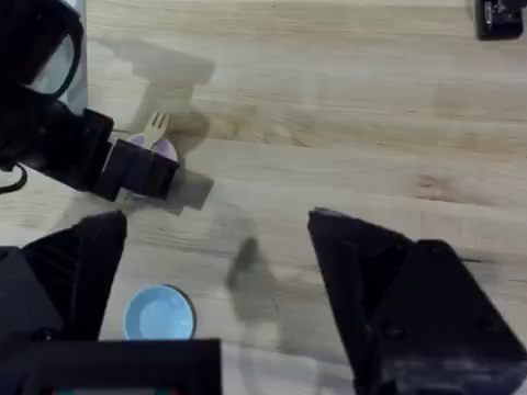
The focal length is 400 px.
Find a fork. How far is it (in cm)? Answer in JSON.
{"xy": [152, 125], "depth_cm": 48.7}
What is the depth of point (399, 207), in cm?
42.7
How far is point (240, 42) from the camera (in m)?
0.497
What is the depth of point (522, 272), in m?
0.395
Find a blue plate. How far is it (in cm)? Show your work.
Pixel: (159, 314)
Edges: (125, 312), (194, 312)
Apparent size = 194 − 125 = 69 px
Physical size ≈ 7.8 cm
Depth = focal length × physical size ÷ apparent size = 400 × 7.8 ÷ 69 = 45.2 cm
